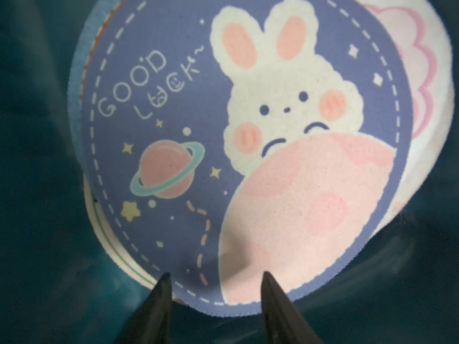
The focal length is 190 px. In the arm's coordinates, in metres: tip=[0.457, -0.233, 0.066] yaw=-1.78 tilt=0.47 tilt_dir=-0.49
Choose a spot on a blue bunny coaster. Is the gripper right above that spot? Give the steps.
Blue bunny coaster: pixel (238, 149)
Going straight down, the gripper lands at: (213, 266)
Gap right in the image ≈ 0.014 m
Gap up in the image ≈ 0.061 m
Image right, in the arm's axes = (cos(yaw), sin(yaw)) = (cos(-1.78), sin(-1.78)) = (-0.208, -0.978)
Image up, in the arm's axes = (-sin(yaw), cos(yaw)) = (0.978, -0.208)
Move = gap right * image right + gap up * image up = 0.014 * (-0.208, -0.978) + 0.061 * (0.978, -0.208) = (0.057, -0.026) m
New position = tip + move = (0.457, -0.233) + (0.057, -0.026) = (0.514, -0.259) m
Length of the move = sqrt(0.057^2 + (-0.026)^2) = 0.063 m
Lined up (within 0.02 m)? 0.063 >= 0.02, so no
